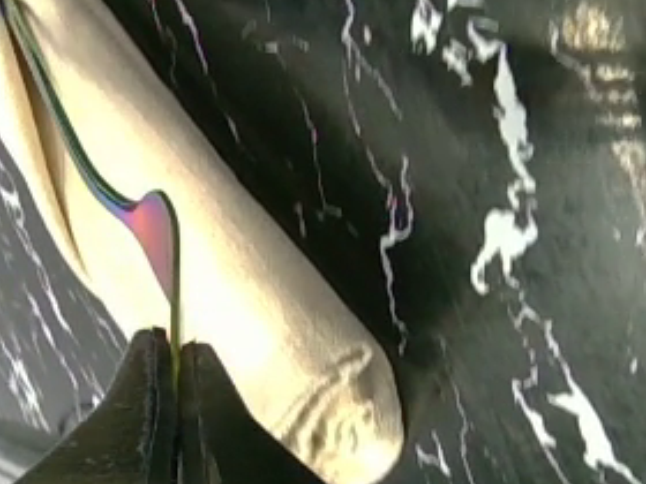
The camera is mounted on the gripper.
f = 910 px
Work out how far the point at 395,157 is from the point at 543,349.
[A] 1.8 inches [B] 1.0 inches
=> [A]
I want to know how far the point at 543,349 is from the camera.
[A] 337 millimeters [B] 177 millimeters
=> [B]
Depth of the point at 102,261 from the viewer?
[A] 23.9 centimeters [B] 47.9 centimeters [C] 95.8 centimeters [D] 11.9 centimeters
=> [A]
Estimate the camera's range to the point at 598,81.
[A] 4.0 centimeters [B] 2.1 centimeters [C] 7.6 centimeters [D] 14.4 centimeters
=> [D]
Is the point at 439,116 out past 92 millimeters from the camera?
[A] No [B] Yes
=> [B]
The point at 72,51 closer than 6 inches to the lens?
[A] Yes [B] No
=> [B]
